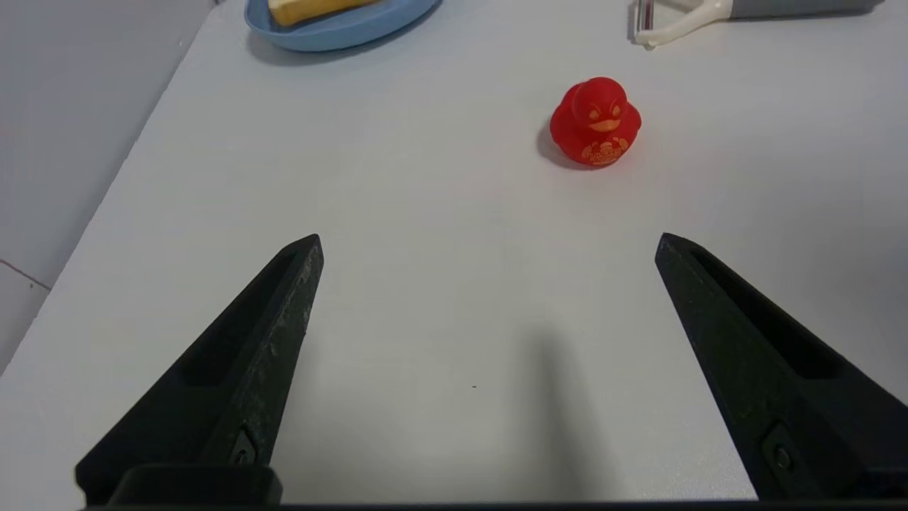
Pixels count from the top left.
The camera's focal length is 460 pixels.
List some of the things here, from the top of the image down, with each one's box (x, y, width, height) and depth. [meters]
1. blue plate: [245, 0, 195, 52], 0.357 m
2. red rubber duck: [550, 77, 92, 89], 0.219 m

